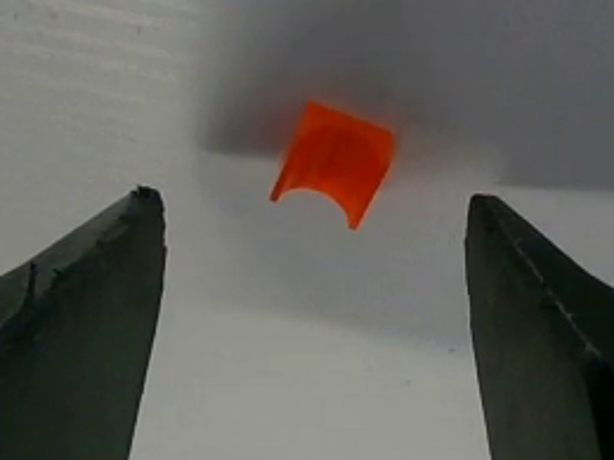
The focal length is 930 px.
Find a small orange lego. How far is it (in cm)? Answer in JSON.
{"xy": [338, 154], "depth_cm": 15.7}
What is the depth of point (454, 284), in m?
0.174
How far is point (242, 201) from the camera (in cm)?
16.8
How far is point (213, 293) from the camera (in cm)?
18.3
